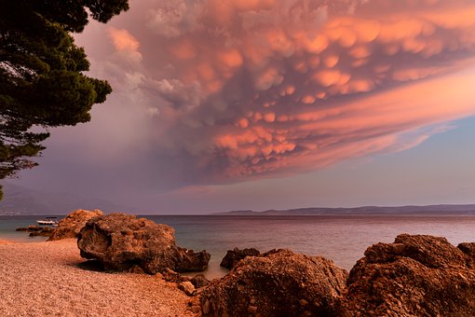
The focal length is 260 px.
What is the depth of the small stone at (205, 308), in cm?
617.6
